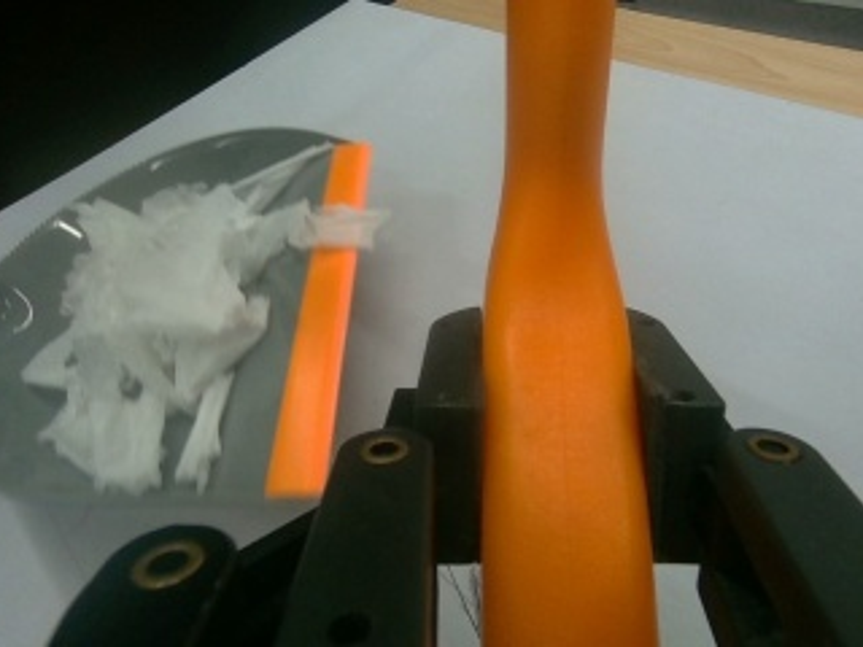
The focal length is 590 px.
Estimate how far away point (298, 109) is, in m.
0.42
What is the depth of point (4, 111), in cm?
41.1
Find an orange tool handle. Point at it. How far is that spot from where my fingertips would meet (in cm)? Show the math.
Where the fingertips would meet: pixel (536, 357), depth ~ 11.2 cm
Orange tool handle: pixel (567, 553), depth ~ 7.0 cm
Ahead = object depth - fingertip depth = 7.0 - 11.2 = -4.2 cm
Right of the fingertips ~ 0.0 cm
Down from the fingertips ~ 2.1 cm
Straight-line distance = sqrt(ahead**2 + right**2 + down**2) = sqrt((-4.2)**2 + 0.0**2 + 2.1**2) = 4.7 cm
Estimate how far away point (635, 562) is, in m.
0.07
